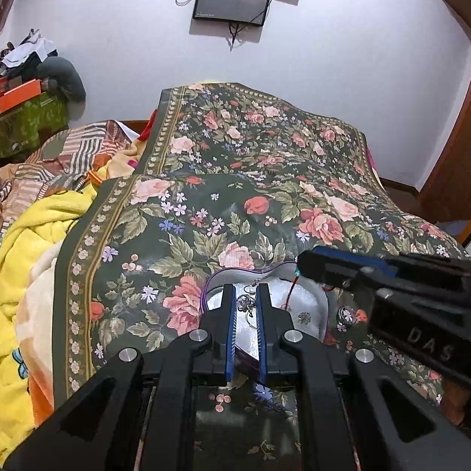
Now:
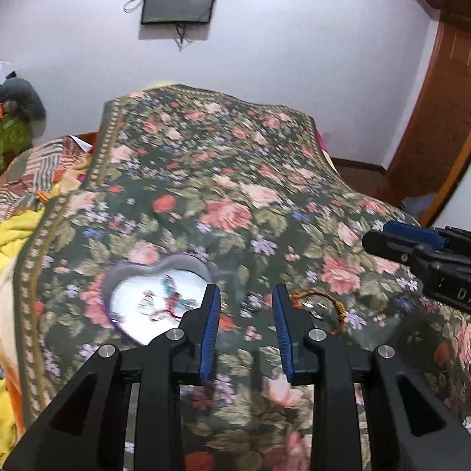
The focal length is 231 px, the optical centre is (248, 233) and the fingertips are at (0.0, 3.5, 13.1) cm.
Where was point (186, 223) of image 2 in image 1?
[283, 229]
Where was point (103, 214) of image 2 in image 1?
[181, 207]
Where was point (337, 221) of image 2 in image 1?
[410, 242]
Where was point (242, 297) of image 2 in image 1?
[338, 311]
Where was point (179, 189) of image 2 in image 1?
[268, 191]
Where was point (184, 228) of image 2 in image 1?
[281, 234]
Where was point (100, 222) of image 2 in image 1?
[178, 215]
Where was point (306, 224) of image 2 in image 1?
[387, 242]
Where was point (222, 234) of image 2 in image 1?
[322, 245]
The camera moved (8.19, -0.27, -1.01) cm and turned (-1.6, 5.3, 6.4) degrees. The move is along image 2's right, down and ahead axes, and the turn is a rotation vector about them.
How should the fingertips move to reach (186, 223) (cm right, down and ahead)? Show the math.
Same point in image 1: (283, 229)
Lens distortion: small
Without the rotation = (283, 229) rotated by (1.6, -5.3, -6.4) degrees = (260, 220)
Parallax in x = 260 - 186 = 74 px
Pixels from centre = 260 - 248 = 12 px
Depth = (focal length × move right - pixels from centre × move ahead) / parallax = (231 × 8.19 - 12 × (-1.01)) / 74 = (1891.89 - (-12.12)) / 74 = 1904.01 / 74 = 25.7 cm
Right of the camera ≈ -7.1 cm
Down from the camera ≈ -1.1 cm
Offset = (right, down, depth) - fingertips = (-7.1, -1.1, 25.7) - (0.0, 3.5, 13.1) = (-7.1, -4.6, 12.6) cm
Between the fingers? no
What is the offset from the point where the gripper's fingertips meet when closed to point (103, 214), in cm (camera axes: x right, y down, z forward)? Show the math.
Same point in image 1: (181, 207)
Lens distortion: too large to triangulate
Depth by eye ≈ 24.6 cm
Right of the camera ≈ -18.1 cm
Down from the camera ≈ -2.3 cm
Offset = (right, down, depth) - fingertips = (-18.1, -2.3, 24.6) - (0.0, 3.5, 13.1) = (-18.1, -5.8, 11.5) cm
Between the fingers? no
